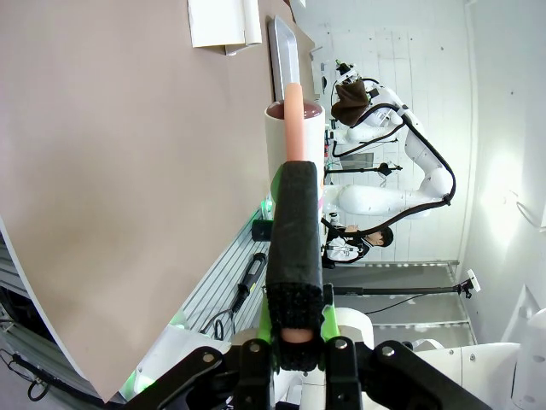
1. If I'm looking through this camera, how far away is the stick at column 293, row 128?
16.5 cm.
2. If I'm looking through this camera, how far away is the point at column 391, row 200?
105.8 cm.
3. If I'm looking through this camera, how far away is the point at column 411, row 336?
299.0 cm.
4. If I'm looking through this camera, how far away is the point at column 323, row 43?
336.3 cm.
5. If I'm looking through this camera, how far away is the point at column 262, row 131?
72.3 cm.
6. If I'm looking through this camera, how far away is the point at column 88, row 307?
23.7 cm.
